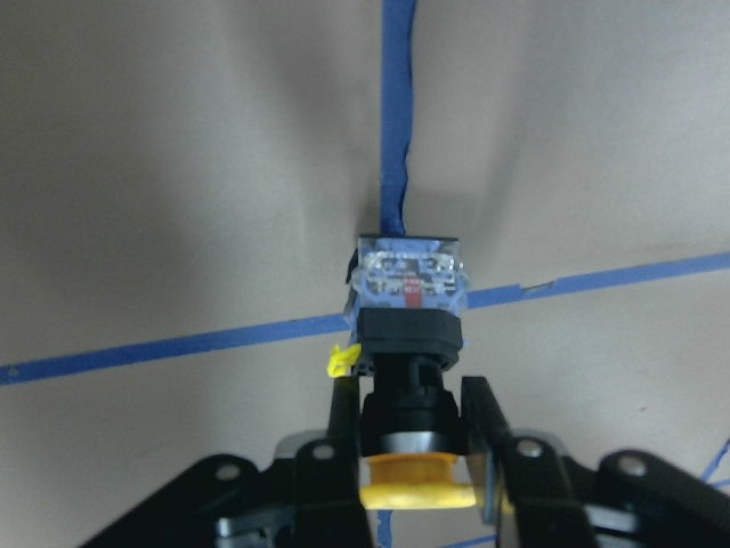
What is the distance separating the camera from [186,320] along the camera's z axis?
0.194 m

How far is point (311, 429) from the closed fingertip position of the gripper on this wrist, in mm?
109

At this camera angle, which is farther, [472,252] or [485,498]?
[472,252]

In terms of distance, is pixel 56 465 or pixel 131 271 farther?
pixel 56 465

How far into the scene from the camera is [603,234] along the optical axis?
211 millimetres

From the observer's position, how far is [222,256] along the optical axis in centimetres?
18.0

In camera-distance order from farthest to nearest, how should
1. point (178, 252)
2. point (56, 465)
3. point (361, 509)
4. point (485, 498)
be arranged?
point (56, 465)
point (178, 252)
point (485, 498)
point (361, 509)

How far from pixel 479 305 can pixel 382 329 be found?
0.291 ft

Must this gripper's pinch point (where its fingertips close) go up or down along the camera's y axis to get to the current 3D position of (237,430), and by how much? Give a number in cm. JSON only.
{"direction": "down", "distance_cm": 3.4}

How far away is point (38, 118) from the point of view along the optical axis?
140mm

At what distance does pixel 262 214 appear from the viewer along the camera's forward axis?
0.172 meters

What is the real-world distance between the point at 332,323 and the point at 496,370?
0.091 m

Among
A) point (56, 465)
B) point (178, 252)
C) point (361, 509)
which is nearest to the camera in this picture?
point (361, 509)

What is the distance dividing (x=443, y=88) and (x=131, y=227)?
4.10 inches

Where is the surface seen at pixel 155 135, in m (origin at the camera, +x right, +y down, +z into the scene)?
(-0.061, -0.038, 0.149)

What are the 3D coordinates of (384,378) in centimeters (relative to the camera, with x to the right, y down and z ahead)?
(0.3, 2.9, 14.3)

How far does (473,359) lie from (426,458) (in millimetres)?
116

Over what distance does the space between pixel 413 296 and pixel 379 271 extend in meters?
0.012

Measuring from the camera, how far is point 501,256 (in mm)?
206

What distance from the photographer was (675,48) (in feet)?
0.541

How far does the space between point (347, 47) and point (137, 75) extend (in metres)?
0.055

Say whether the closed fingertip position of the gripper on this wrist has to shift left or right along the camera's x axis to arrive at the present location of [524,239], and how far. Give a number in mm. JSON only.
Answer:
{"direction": "right", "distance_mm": 46}

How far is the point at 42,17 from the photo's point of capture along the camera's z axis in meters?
0.126

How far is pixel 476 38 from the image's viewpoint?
150 millimetres

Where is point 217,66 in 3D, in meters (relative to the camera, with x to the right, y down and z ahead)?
(-0.041, -0.054, 0.140)

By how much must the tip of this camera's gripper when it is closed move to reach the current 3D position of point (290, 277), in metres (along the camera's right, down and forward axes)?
(-0.041, -0.036, 0.033)

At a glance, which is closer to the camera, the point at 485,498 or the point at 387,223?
the point at 485,498
